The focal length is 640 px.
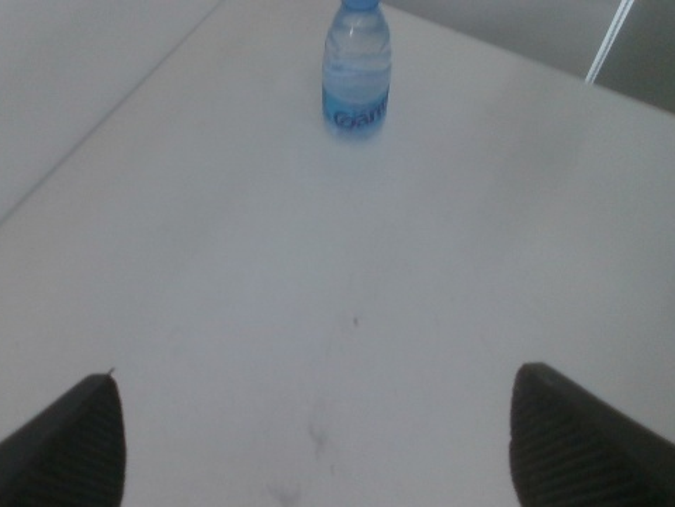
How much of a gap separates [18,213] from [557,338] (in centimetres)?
53.0

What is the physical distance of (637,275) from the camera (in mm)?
584

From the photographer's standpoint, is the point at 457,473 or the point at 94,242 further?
the point at 94,242

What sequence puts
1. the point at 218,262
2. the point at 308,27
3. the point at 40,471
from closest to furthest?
the point at 40,471 < the point at 218,262 < the point at 308,27

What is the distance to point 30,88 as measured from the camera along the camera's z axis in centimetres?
57.2

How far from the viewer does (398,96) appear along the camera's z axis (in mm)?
688

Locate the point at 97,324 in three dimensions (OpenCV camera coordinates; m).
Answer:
(-0.221, 0.066, 0.577)

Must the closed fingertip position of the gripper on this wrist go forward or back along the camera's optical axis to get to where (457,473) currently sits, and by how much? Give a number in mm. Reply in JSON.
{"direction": "forward", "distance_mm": 377}

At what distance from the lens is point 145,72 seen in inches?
27.96

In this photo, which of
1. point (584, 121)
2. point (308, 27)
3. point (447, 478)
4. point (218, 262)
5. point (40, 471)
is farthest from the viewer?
point (308, 27)

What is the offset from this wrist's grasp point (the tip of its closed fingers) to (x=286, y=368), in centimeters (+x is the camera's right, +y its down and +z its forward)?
(-4.0, 6.7, 42.4)

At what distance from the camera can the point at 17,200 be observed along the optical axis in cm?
62.6

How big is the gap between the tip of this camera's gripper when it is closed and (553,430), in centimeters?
4.1

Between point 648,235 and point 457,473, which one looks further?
point 648,235

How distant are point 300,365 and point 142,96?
372 millimetres

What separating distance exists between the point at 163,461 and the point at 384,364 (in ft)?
0.647

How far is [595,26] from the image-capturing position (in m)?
0.805

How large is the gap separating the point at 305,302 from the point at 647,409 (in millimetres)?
288

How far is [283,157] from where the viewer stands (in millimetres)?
656

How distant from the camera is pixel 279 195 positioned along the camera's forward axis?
63.3 cm

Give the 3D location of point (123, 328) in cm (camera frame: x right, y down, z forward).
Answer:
(-19.7, 6.9, 57.4)

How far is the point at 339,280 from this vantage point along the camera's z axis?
58.2 cm

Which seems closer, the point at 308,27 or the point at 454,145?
the point at 454,145

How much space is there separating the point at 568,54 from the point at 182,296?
60.0 cm

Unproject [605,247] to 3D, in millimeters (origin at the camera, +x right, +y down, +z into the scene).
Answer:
(242, -6, 598)

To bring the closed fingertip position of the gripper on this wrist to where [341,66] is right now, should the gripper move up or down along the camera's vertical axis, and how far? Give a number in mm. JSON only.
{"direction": "up", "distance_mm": 194}

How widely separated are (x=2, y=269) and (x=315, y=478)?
36.7 cm
